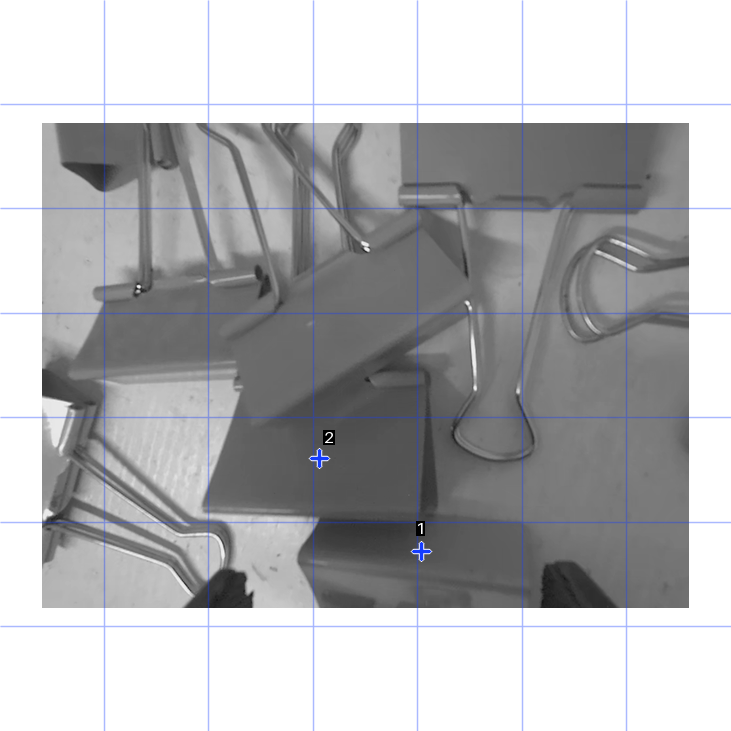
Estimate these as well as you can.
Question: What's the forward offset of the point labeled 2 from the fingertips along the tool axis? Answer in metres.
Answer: 0.011 meters ahead.

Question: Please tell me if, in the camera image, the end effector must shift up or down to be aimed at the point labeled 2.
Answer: Looks like up.

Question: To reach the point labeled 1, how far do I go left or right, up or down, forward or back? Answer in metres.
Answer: Should be 0.008 meters to the right, 0.007 meters up and 0.002 meters forward.

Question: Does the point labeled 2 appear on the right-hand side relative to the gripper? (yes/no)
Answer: no

